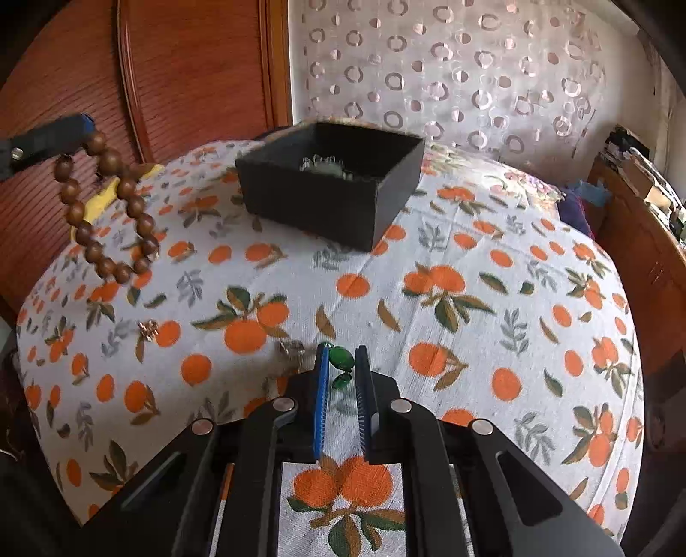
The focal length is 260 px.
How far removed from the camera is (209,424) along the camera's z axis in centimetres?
6.6

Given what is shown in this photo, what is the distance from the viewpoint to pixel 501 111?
1262mm

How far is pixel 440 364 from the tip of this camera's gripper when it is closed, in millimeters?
54

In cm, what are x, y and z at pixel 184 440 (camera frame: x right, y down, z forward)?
(-4.5, 4.4, 5.7)

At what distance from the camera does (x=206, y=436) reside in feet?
0.20

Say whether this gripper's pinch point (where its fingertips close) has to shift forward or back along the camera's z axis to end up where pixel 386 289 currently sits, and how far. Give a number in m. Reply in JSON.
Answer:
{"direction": "forward", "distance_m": 0.040}

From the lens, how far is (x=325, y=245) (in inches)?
7.79

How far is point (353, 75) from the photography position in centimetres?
152.1

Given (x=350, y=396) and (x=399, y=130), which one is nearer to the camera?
(x=350, y=396)

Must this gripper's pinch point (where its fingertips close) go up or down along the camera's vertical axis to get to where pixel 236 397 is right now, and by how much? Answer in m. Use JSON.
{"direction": "down", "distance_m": 0.021}

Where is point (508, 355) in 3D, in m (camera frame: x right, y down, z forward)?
(0.103, 0.041, 0.136)

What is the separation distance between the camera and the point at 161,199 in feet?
0.88

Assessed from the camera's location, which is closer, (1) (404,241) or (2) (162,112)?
(1) (404,241)

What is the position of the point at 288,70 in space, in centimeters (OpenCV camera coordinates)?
(-44.6, -184.7, 162.2)

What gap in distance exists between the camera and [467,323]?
5.97 inches

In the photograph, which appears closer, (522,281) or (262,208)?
(522,281)

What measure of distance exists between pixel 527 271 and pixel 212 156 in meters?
0.44

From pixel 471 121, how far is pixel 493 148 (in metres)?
0.25

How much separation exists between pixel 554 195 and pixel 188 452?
137.2cm

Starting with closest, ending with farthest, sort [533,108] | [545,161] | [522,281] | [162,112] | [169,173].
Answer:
[522,281]
[169,173]
[162,112]
[533,108]
[545,161]

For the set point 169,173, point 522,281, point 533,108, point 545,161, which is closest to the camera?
point 522,281

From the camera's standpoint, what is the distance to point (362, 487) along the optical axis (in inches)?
3.75

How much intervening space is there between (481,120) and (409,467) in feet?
6.78

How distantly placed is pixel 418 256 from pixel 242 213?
163 millimetres

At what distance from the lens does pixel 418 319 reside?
0.15m

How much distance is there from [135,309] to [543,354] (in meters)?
0.29

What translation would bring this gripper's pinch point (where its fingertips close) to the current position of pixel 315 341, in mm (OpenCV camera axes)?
(-16, -7, 17)
